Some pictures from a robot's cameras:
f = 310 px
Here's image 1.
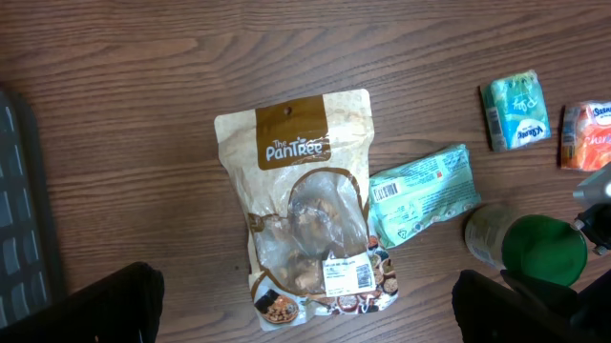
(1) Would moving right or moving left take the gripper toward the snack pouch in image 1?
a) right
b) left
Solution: a)
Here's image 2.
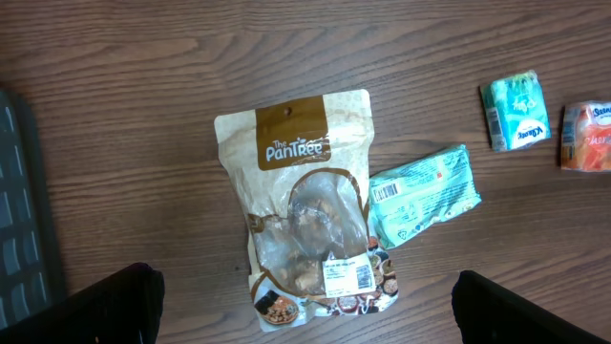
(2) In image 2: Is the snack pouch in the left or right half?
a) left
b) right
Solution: b)
